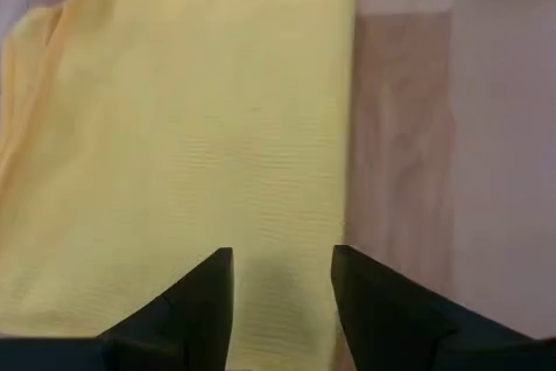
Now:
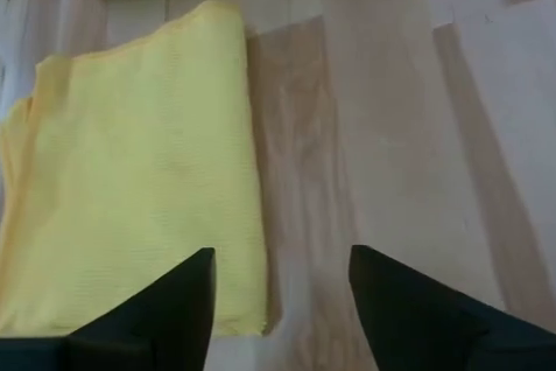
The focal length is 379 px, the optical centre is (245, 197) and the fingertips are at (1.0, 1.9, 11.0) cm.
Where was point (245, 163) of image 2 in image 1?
[332, 169]
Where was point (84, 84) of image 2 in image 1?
[136, 9]
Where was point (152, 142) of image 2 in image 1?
[215, 111]
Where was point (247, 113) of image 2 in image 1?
[345, 107]
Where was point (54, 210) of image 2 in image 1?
[67, 164]
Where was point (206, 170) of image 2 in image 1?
[280, 166]
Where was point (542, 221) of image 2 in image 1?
out of view
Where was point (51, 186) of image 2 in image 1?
[67, 132]
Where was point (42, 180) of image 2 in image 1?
[58, 120]
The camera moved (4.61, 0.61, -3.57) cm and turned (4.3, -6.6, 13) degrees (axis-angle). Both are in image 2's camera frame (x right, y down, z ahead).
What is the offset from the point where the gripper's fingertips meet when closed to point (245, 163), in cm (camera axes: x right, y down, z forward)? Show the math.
Same point in image 1: (332, 169)
Lens distortion: small
Corrected for the turn = (332, 169) rotated by (-4.3, 6.6, -13) degrees = (373, 172)
Disparity in x = 373 - 245 = 128 px
Pixels from centre = 373 - 245 = 128 px
Depth = (focal length · move right - pixels from centre · move ahead) / disparity = (379 · 4.61 - 128 · (-3.57)) / 128 = (1747.19 - (-456.96)) / 128 = 2204.15 / 128 = 17.2 cm
Right of the camera = (x - centre x) · depth / focal length = (245 - 245) · 17.2 / 379 = 0.0 cm
Down from the camera = (y - centre y) · depth / focal length = (163 - 197) · 17.2 / 379 = -1.5 cm
Offset = (right, down, depth) - fingertips = (0.0, -1.5, 17.2) - (1.0, 1.9, 11.0) = (-1.0, -3.4, 6.2) cm
Between the fingers? no
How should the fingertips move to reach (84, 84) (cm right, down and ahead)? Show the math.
Same point in image 1: (136, 9)
Lens distortion: small
Corrected for the turn = (136, 9) rotated by (-4.3, 6.6, -13) degrees = (151, 71)
Disparity in x = 151 - 84 = 67 px
Pixels from centre = 151 - 245 = -94 px
Depth = (focal length · move right - pixels from centre · move ahead) / disparity = (379 · 4.61 - (-94) · (-3.57)) / 67 = (1747.19 - 335.58) / 67 = 1411.61 / 67 = 21.1 cm
Right of the camera = (x - centre x) · depth / focal length = (84 - 245) · 21.1 / 379 = -9.0 cm
Down from the camera = (y - centre y) · depth / focal length = (84 - 197) · 21.1 / 379 = -6.3 cm
Offset = (right, down, depth) - fingertips = (-9.0, -6.3, 21.1) - (1.0, 1.9, 11.0) = (-10.0, -8.2, 10.1) cm
Between the fingers? no
